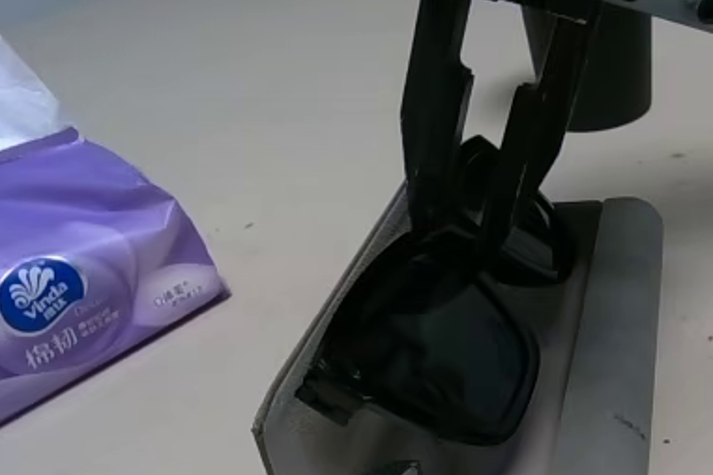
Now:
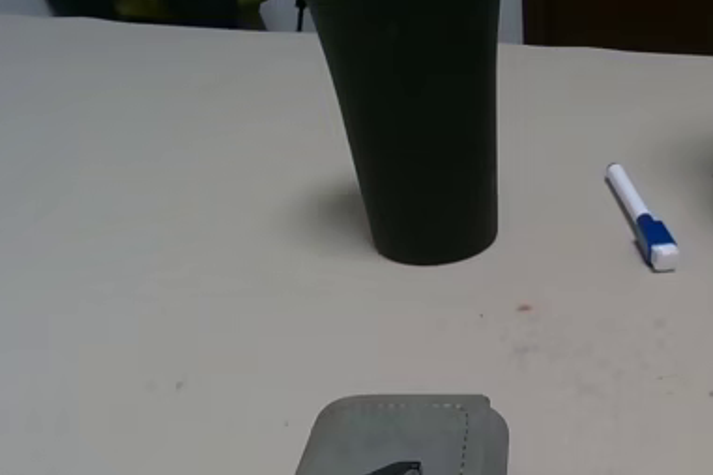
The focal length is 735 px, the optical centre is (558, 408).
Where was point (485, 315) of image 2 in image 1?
[642, 162]
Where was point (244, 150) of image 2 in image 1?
hidden
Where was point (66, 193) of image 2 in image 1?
[289, 104]
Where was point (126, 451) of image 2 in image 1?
hidden
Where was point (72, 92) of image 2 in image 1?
[278, 33]
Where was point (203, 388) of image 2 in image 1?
hidden
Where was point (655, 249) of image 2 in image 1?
out of view
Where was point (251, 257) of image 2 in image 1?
hidden
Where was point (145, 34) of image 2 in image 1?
out of view
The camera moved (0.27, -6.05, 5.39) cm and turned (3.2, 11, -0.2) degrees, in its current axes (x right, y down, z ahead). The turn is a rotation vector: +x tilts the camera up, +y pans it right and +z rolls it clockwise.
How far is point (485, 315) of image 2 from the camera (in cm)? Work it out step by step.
Match in image 1: (642, 162)
Lens distortion: small
Without the rotation = (642, 162) rotated by (-3.2, -11, 0.2) degrees = (501, 208)
Parallax in y = 208 - 315 = -107 px
Pixels from centre = 208 - 408 = -200 px
Depth = (focal length · move down - pixels from centre · move ahead) / parallax = (735 · (-6.05) - (-200) · 5.39) / (-107) = (-4446.75 - (-1078)) / (-107) = -3368.75 / (-107) = 31.5 cm
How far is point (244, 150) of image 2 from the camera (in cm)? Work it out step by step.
Match in image 1: hidden, so can't triangulate
Depth by eye ≈ 46.6 cm
